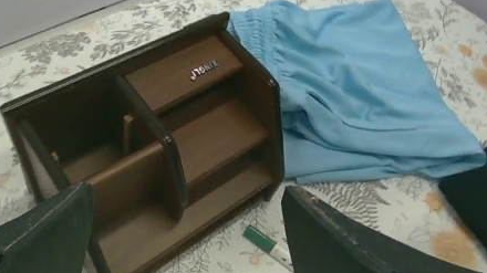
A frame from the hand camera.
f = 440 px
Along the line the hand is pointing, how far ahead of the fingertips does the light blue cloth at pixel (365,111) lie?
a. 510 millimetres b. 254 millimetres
b.
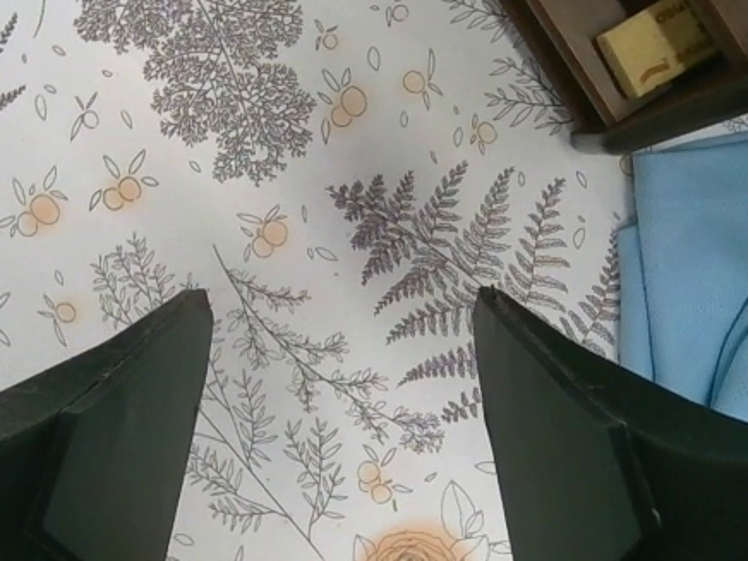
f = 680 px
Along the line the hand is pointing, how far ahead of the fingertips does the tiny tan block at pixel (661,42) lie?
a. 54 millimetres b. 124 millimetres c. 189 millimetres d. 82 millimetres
d.
